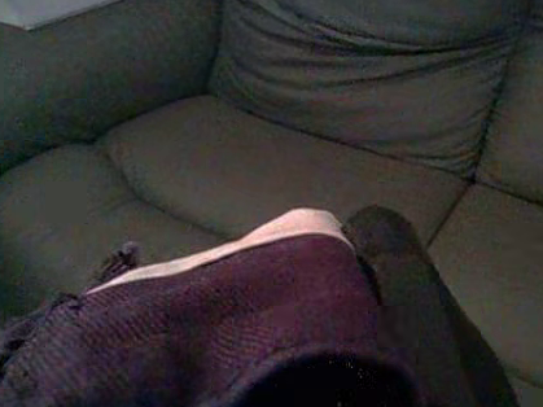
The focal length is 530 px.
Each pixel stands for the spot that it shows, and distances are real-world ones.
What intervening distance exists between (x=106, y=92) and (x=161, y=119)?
92 mm

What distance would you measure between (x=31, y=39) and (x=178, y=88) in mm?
224

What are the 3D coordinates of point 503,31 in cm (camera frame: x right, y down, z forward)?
(30.3, -22.4, 66.7)

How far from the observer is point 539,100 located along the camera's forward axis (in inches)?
26.04

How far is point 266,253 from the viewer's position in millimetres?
70

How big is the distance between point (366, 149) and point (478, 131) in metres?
0.156

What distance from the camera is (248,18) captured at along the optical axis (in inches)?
31.28

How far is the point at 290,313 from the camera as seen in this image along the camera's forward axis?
0.061 m

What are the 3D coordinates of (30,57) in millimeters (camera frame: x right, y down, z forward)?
(-326, -198, 718)

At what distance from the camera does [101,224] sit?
0.629 meters

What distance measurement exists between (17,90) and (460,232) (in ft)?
1.953

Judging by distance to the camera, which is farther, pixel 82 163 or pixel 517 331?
pixel 82 163

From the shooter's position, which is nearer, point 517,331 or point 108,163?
point 517,331

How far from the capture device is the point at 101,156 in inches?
29.50

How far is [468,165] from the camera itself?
0.707m

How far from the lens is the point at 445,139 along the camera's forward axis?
0.704 m

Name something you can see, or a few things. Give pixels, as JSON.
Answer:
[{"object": "cloth", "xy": [202, 383]}]
